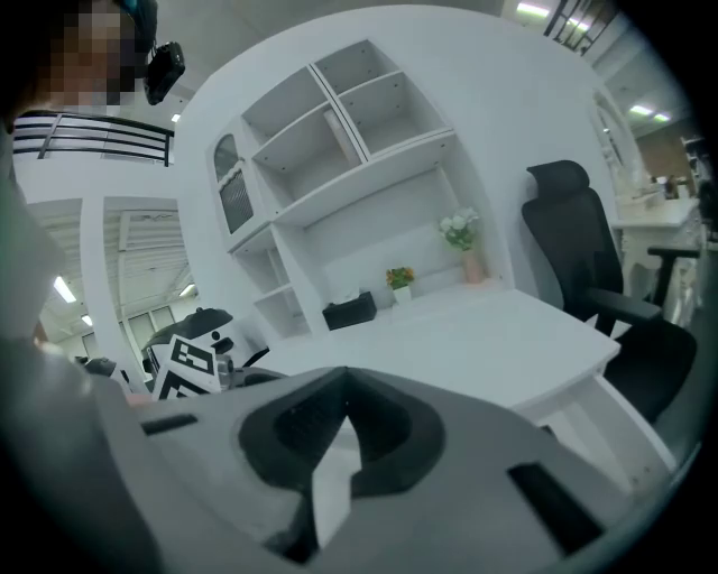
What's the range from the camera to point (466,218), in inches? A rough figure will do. 18
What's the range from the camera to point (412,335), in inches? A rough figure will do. 17
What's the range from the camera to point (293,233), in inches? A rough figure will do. 27
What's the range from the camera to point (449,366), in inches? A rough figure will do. 11
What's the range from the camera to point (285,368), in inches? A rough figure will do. 20
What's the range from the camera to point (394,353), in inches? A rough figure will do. 15
